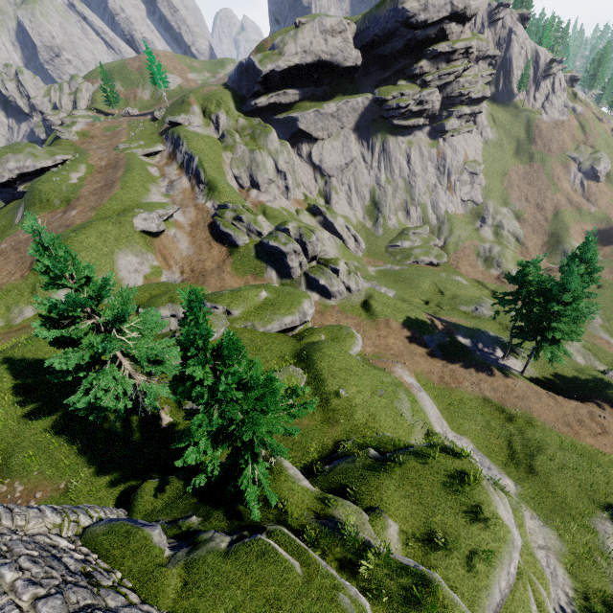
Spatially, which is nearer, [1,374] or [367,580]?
[367,580]

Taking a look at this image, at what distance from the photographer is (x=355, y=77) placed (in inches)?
2488

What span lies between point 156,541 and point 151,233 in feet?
119

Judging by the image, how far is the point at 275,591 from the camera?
25.9 ft

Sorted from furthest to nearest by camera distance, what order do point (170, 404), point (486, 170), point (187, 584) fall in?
point (486, 170) > point (170, 404) > point (187, 584)

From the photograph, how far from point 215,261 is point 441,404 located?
1215 inches

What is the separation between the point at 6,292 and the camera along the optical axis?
32.2 meters

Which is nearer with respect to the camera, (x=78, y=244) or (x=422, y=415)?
(x=422, y=415)

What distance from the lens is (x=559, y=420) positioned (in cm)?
2762

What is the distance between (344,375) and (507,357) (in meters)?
25.1

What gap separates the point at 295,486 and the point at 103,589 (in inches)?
248

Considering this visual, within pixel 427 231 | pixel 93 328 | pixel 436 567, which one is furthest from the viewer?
pixel 427 231

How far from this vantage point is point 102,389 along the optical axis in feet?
48.1

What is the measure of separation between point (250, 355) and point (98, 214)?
32.1m

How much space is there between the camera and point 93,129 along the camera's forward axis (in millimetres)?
60906

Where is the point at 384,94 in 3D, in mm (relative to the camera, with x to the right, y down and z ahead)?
(15154, -41185, 59500)

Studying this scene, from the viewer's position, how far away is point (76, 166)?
160 ft

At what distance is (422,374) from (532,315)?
1128 centimetres

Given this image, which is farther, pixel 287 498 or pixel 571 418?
pixel 571 418

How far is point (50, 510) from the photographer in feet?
32.7

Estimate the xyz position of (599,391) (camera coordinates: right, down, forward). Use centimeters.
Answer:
(3021, 875, 3164)

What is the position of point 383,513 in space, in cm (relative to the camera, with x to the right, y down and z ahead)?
(291, 782, 1156)

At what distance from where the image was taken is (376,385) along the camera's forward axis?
20.4 meters
